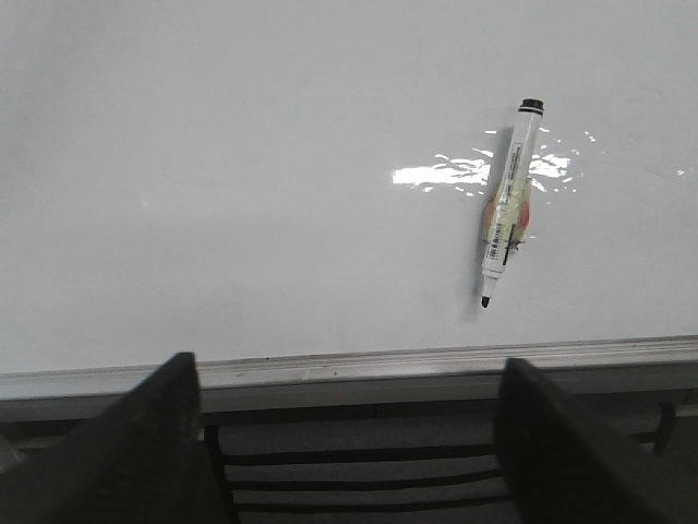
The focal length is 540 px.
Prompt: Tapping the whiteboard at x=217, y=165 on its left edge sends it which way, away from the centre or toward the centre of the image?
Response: Toward the centre

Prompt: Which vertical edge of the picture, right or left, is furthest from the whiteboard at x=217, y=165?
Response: Right

